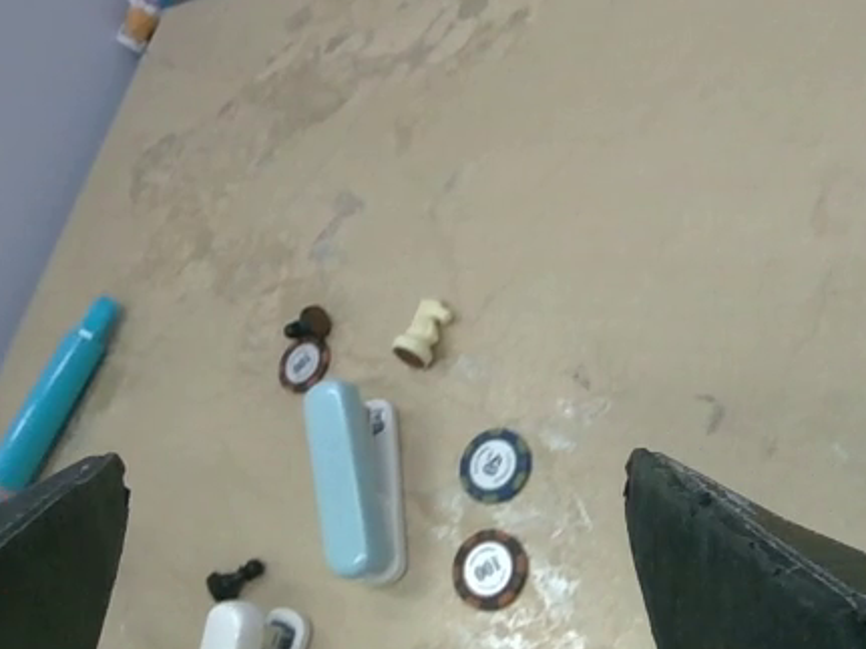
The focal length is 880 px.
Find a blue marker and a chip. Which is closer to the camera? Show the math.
Blue marker: pixel (69, 372), depth ~ 67.5 cm
Chip: pixel (489, 573), depth ~ 42.7 cm
Compare the depths: 42.7 < 67.5
Closer to the camera: chip
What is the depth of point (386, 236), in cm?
56.8
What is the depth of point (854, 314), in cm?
38.0
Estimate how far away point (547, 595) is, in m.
0.41
